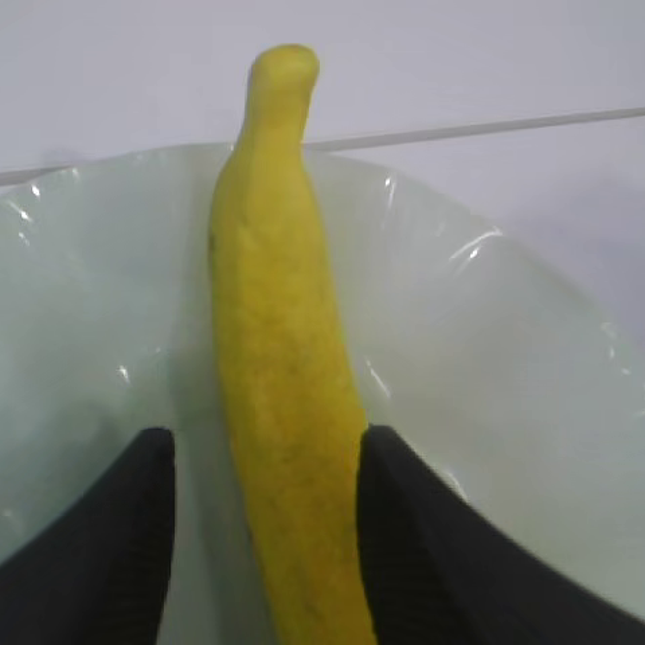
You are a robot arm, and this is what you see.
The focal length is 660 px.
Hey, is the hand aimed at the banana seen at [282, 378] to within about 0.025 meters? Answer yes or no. yes
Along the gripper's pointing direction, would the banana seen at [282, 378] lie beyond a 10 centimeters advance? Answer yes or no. no
